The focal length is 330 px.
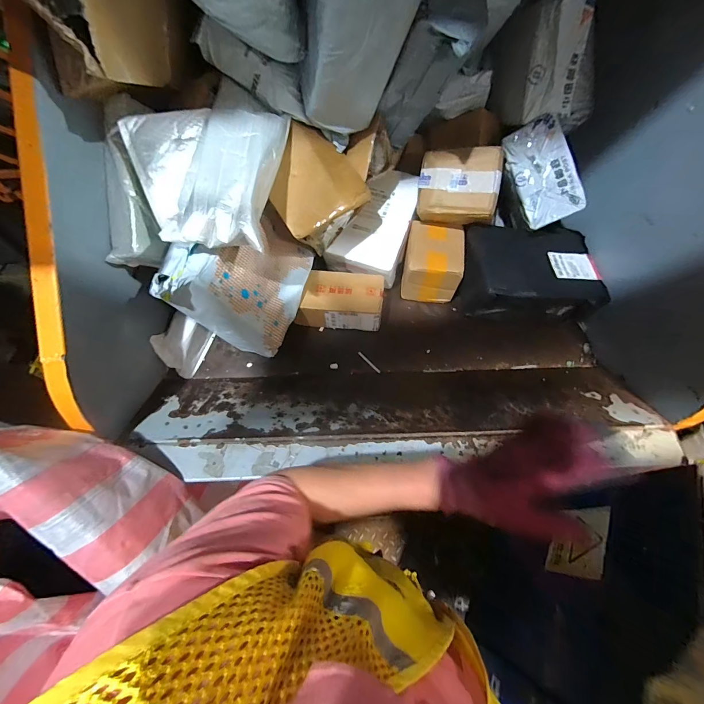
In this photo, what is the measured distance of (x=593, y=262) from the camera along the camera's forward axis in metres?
0.765

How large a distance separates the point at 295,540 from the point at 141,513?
29.4 centimetres

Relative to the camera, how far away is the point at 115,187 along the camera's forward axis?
21.86 inches

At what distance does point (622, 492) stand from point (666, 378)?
24.9 cm

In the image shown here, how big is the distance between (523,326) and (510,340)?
0.043 metres

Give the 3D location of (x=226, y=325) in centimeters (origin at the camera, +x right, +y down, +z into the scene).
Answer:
(-23.7, -4.9, 61.8)

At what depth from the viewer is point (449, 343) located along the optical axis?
2.551 ft

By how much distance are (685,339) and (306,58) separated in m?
0.811

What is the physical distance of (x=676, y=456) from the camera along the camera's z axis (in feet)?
1.865

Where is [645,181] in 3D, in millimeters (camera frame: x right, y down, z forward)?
(572, -332, 636)

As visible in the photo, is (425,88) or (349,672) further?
(425,88)

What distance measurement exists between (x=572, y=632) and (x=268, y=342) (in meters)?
0.820

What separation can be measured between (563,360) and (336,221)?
60.0cm

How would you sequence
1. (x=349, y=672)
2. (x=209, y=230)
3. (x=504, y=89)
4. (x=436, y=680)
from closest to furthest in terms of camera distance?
(x=349, y=672) < (x=436, y=680) < (x=209, y=230) < (x=504, y=89)

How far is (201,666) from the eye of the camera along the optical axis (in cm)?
15.8

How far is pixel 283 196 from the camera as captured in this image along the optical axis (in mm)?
613

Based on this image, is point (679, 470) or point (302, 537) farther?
point (679, 470)

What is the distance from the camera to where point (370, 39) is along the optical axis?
1.504 ft

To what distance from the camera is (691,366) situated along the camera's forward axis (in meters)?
0.554

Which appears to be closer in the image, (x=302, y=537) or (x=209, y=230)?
(x=302, y=537)

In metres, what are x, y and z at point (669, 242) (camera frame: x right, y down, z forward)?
(0.584, -0.201, 0.600)

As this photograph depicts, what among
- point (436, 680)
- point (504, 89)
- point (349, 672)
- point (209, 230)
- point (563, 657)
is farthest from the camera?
point (504, 89)

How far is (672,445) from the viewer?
567 millimetres
